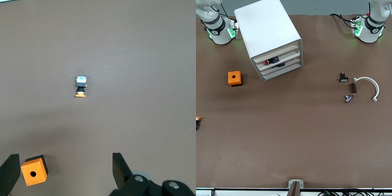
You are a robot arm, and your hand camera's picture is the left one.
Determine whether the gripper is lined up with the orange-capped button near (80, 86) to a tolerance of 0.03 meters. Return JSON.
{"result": false}

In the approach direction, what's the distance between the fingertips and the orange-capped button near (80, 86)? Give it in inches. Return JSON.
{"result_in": 16.9}

